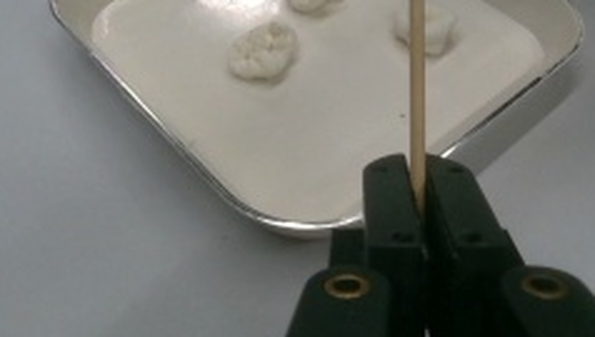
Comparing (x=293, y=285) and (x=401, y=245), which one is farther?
(x=293, y=285)

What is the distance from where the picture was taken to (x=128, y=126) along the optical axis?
18.4 centimetres

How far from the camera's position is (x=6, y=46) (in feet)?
0.679

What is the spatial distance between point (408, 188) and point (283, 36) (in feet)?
0.405

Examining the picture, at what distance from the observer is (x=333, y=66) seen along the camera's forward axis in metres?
0.196

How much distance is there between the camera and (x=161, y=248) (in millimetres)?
156

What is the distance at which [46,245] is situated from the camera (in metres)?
0.157

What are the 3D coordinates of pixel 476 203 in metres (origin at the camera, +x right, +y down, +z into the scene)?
(0.026, 0.005, 0.078)

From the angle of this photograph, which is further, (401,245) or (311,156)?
(311,156)

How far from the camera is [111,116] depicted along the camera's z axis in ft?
0.611

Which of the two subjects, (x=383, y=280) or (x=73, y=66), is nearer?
(x=383, y=280)

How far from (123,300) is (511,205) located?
4.51 inches

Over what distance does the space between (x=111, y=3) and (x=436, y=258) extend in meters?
0.183

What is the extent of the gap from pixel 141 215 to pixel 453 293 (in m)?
0.114

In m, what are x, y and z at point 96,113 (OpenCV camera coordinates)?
(-0.066, -0.018, 0.187)

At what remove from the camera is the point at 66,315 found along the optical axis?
145 millimetres

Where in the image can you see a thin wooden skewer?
[416,21]

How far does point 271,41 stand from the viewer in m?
0.193
